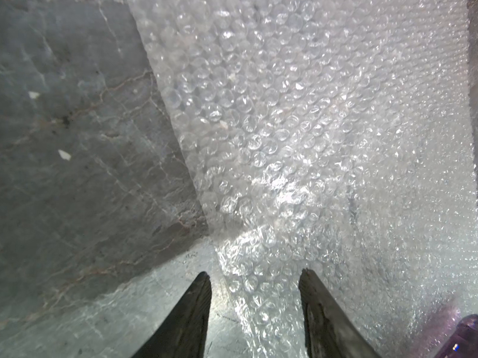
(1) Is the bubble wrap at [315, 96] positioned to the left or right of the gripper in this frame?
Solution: right
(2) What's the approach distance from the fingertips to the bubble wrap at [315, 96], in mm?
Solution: 75 mm
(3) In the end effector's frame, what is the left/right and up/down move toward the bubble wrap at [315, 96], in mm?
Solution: 39 mm right, 70 mm up
